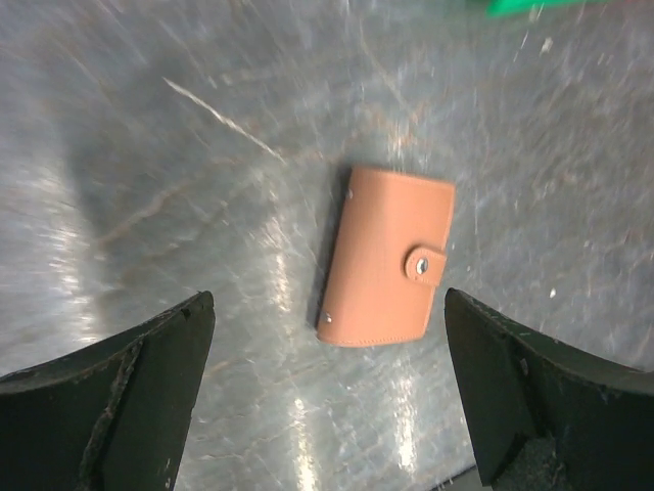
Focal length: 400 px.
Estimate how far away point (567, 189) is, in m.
0.330
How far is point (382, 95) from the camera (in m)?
0.233
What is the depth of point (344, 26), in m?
0.212
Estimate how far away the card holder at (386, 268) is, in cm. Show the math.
Physical size: about 10.4 cm
Edge pixels: (370, 344), (407, 174)
Apparent size = sqrt((407 - 370)^2 + (344 - 174)^2) = 174 px
Depth = focal length * physical size / apparent size = 400 * 10.4 / 174 = 23.9 cm
